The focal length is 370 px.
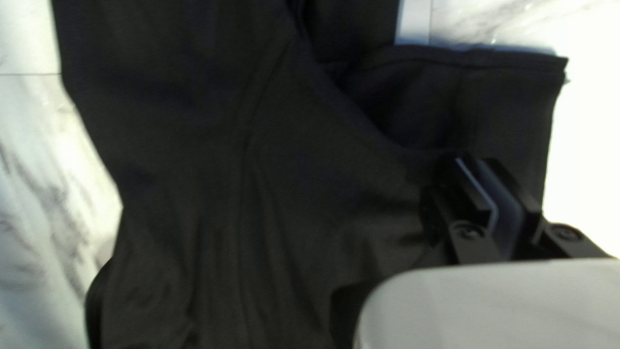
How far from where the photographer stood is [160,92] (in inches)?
7.78

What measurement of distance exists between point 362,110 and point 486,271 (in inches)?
4.15

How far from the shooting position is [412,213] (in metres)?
0.17

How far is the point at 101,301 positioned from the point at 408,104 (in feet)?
0.80

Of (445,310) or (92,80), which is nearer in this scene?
(445,310)

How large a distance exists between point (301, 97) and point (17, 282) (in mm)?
346

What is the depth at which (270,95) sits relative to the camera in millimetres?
179

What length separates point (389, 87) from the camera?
166 millimetres

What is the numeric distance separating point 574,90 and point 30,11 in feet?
0.94

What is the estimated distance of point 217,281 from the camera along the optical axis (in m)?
0.23

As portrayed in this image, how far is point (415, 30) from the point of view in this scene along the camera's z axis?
6.44 inches

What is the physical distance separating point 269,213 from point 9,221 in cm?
25.6

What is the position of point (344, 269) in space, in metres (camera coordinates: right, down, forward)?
(0.018, 0.050, 0.193)

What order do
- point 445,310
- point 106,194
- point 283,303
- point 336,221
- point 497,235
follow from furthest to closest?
point 106,194 → point 283,303 → point 336,221 → point 497,235 → point 445,310

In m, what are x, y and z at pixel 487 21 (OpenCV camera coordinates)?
(0.073, -0.062, 0.155)

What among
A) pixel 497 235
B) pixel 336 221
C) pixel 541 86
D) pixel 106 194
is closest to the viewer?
pixel 497 235

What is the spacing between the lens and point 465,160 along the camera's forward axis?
0.15 m

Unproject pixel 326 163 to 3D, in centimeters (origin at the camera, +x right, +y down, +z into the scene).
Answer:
(0.8, -0.5, 17.7)

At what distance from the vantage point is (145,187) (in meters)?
0.22

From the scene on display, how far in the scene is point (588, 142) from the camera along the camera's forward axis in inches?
6.28

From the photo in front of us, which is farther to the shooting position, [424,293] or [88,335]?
[88,335]

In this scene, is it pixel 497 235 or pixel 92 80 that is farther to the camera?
pixel 92 80

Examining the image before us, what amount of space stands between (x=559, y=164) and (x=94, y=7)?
23.6 centimetres
